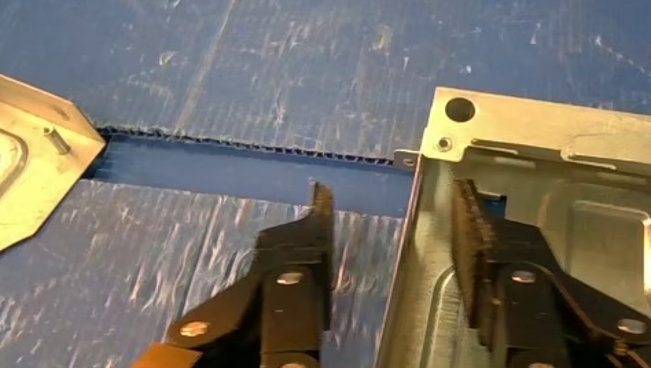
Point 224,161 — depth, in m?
0.189 m
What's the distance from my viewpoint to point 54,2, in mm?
235 mm
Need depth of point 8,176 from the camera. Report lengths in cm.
19.6 cm
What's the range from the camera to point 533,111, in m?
0.154 m
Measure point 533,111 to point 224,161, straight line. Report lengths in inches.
3.7 in
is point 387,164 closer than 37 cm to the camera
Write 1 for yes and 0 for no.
1
